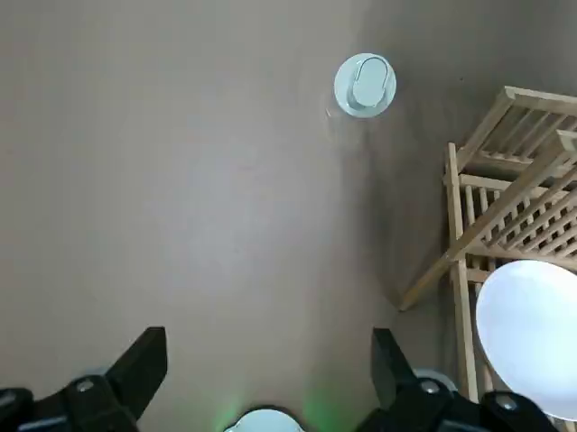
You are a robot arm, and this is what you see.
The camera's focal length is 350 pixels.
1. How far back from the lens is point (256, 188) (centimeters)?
60.4
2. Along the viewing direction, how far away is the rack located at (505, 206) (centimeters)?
37.1
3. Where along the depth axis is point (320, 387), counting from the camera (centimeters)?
69.6
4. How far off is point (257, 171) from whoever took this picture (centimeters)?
59.7
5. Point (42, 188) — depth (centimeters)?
61.9
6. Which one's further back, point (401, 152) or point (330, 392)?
point (330, 392)
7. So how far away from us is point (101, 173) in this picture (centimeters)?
60.8
